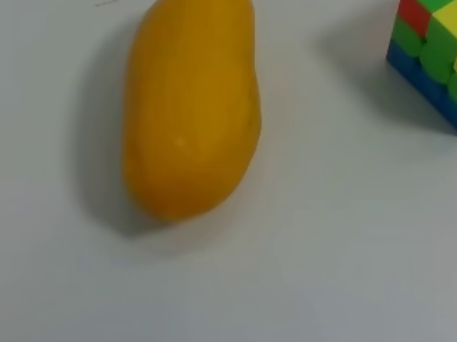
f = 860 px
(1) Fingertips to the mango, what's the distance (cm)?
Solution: Roughly 19.0 centimetres
